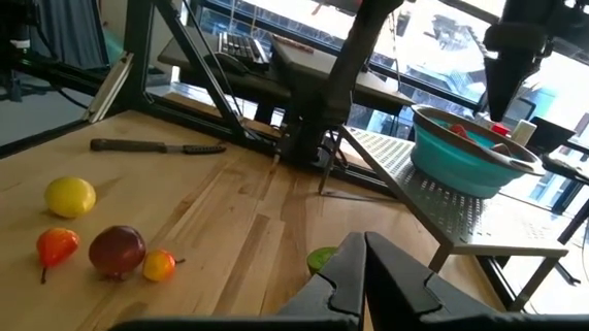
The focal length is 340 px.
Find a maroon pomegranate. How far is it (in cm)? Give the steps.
Location: (118, 252)
Edges: (101, 232), (133, 269)
Span in pixels = sqrt((133 - 101)^2 + (269 - 232)^2) = 49 px
Real span: about 4.6 cm
Depth = focal length * real span / span in pixels = 340 * 4.6 / 49 = 31.9 cm
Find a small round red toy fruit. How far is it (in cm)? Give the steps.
Location: (58, 241)
Edges: (38, 239), (62, 261)
Span in pixels = sqrt((62 - 38)^2 + (261 - 239)^2) = 33 px
Real span: about 2.9 cm
Depth = focal length * real span / span in pixels = 340 * 2.9 / 33 = 29.9 cm
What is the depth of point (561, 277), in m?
2.679
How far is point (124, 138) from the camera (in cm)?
55.4
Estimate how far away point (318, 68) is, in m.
1.025
